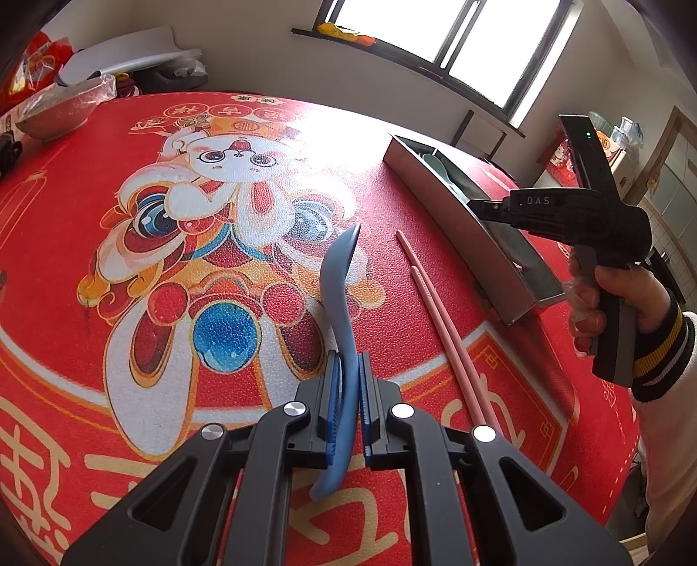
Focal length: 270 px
Report the depth value at the pink chopsticks at pixel (440,331).

16.7 centimeters

Report the point-to-point distance between the pink chopsticks at pixel (440,331) and the blue spoon at pixel (342,296).

7.8 centimeters

From where this photo was taken, how far away is the blue spoon at pixel (342,296)?

12.9 centimeters

What's the camera depth reading for point (365,473)?

10.1 centimeters

What's the depth to point (221,404)?

10.1 centimeters

how far is point (397,470) from point (383,438) in real life

5.7 centimeters

Work out which of point (217,196) and point (212,335) is closer to the camera.

Point (212,335)

How far back from point (383,438) is point (397,470) along the optical axis?

3.5 centimeters

